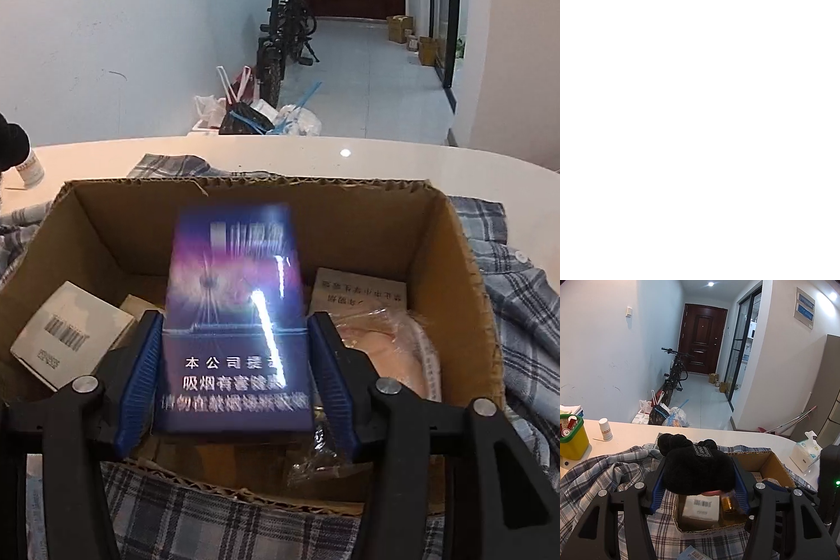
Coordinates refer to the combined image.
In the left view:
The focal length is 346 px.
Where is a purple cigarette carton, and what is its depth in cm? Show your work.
Pixel: (234, 304)
Edge pixels: (163, 320), (306, 318)
Span in pixels = sqrt((306 - 163)^2 + (320 - 318)^2) = 143 px
True span ≈ 4.7 cm
Depth = focal length * true span / span in pixels = 346 * 4.7 / 143 = 11.4 cm
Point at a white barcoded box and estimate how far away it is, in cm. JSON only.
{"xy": [71, 333], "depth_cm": 14.2}
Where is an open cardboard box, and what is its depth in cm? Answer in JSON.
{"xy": [466, 248], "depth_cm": 11.6}
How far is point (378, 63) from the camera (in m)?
2.199
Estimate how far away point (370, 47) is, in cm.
245.1
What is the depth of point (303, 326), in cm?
10.6
